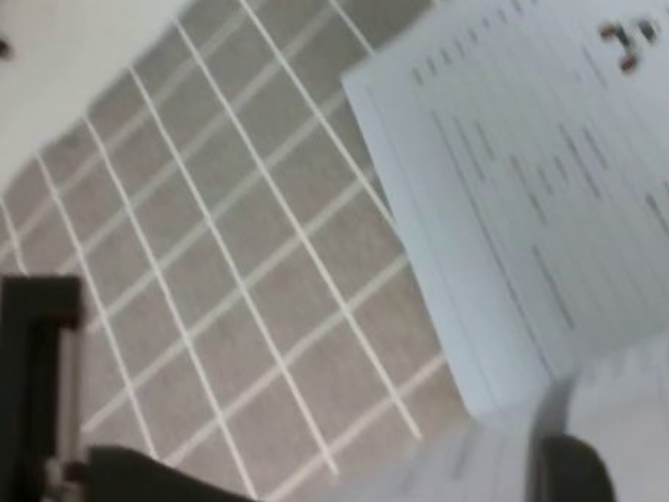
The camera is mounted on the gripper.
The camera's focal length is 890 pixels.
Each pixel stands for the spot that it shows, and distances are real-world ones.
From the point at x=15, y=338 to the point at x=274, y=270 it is 23 centimeters.
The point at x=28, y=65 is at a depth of 57 centimeters.
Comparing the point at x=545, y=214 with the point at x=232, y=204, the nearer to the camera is the point at x=545, y=214.
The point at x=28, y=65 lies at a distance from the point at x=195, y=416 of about 28 centimeters.
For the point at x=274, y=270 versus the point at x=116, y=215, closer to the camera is the point at x=274, y=270.
